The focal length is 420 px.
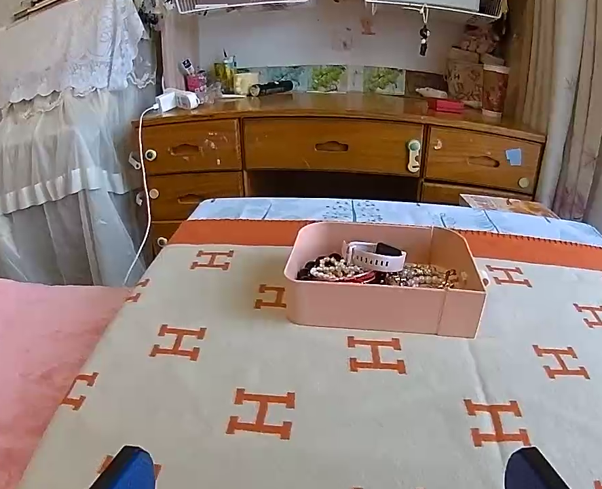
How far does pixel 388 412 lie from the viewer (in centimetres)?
27.6

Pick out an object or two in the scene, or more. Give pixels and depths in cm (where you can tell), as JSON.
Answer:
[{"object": "pink open box", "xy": [383, 306], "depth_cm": 34.8}, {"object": "lace-covered piano", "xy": [15, 144]}, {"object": "white watch", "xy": [373, 256], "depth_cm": 39.5}]

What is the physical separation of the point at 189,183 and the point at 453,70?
0.98 m

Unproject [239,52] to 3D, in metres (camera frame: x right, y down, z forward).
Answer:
(-0.243, -0.768, 1.518)

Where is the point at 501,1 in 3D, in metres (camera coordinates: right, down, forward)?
(0.579, -0.790, 1.023)

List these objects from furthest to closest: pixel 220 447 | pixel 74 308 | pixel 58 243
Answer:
pixel 58 243
pixel 74 308
pixel 220 447

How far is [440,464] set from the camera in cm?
23.2

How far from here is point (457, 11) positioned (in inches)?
43.27

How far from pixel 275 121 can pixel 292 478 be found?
3.303ft

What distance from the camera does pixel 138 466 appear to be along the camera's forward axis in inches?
3.68

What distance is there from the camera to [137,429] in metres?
0.27

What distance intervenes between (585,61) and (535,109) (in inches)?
9.50

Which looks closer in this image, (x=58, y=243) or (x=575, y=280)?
(x=575, y=280)

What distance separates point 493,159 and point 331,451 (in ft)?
3.36

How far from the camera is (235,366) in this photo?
0.33 m

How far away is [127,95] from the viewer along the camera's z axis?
1.25 metres

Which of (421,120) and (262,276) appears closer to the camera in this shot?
(262,276)

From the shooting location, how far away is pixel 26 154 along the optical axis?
1132mm
